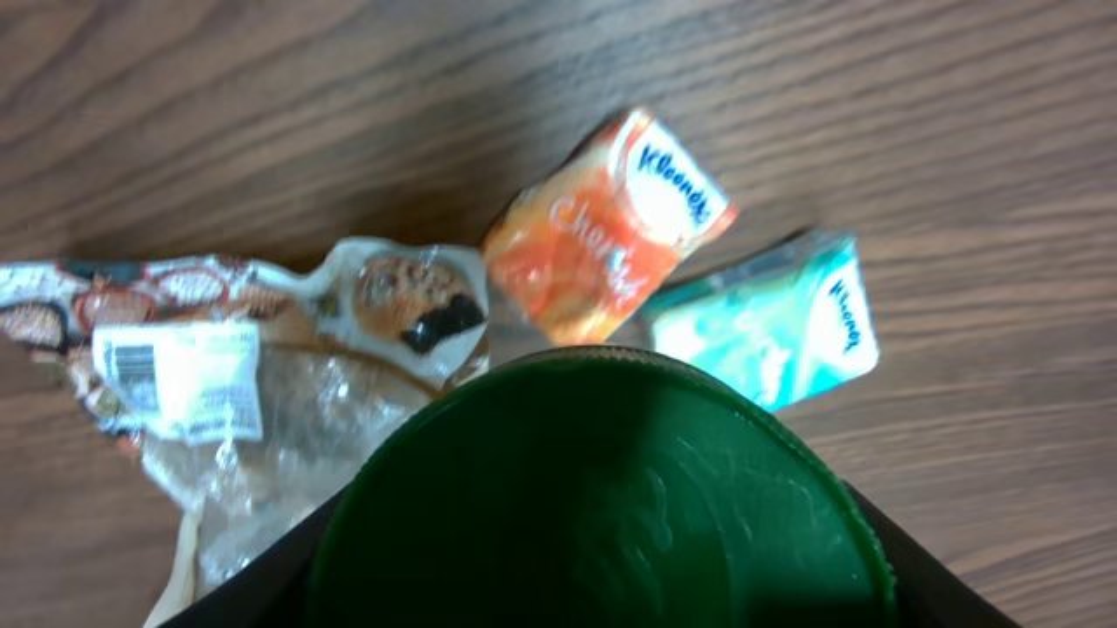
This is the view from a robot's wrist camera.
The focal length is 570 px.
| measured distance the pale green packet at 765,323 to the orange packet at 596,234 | 2.6 inches |
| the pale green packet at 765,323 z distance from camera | 7.5 inches |
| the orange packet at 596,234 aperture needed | 1.9 inches |
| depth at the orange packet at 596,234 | 7.1 inches |
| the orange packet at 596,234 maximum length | 2.8 inches |
